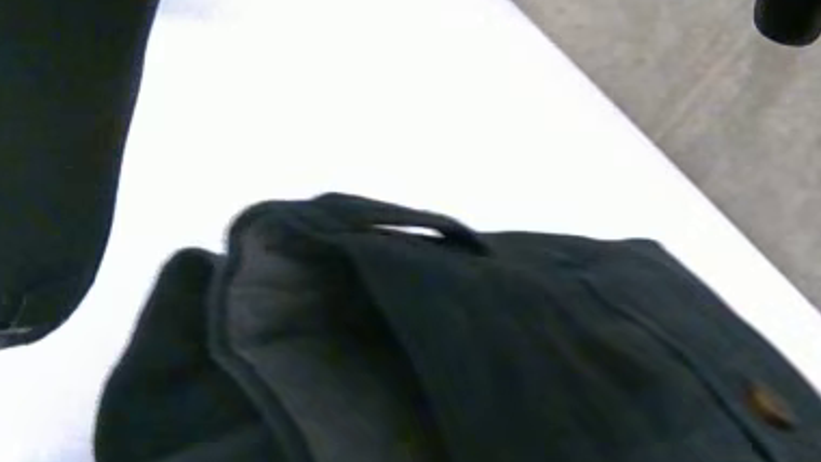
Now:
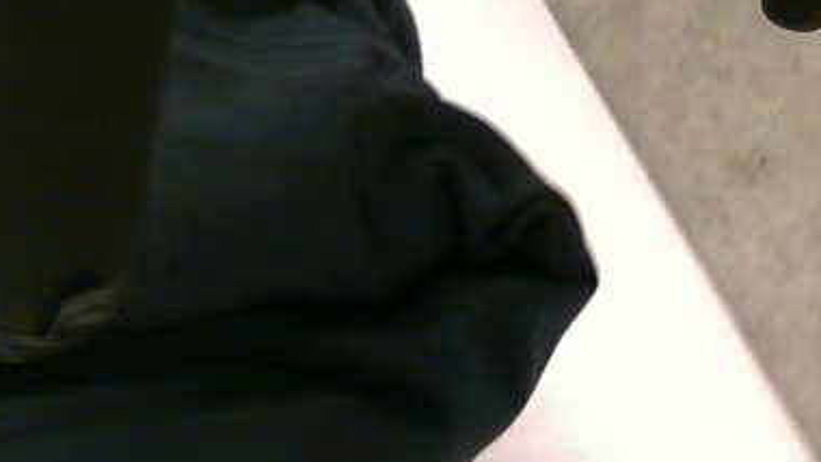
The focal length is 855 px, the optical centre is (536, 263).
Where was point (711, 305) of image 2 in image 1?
out of view
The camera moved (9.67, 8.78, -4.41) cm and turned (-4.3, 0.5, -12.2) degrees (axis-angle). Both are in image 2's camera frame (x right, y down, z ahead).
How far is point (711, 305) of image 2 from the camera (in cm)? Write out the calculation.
Same point in image 1: out of view, so can't triangulate
Depth by eye ≈ 60.2 cm
